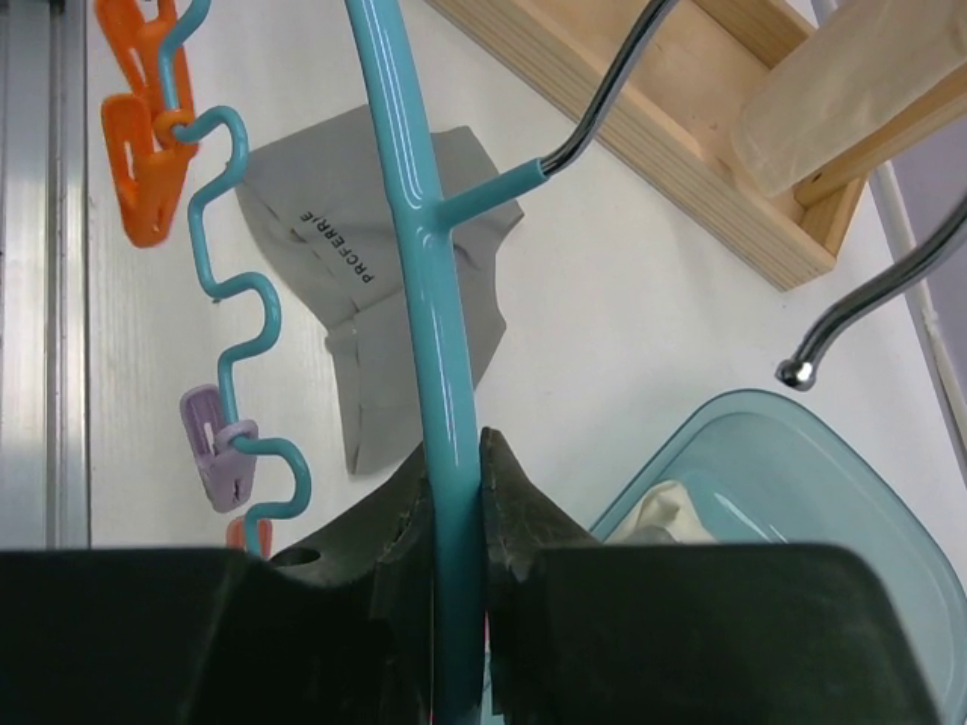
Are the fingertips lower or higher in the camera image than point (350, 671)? higher
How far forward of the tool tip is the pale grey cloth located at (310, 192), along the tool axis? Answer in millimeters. 270 mm
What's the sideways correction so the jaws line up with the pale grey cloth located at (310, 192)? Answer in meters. left by 0.113 m
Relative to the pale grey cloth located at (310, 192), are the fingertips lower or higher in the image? lower
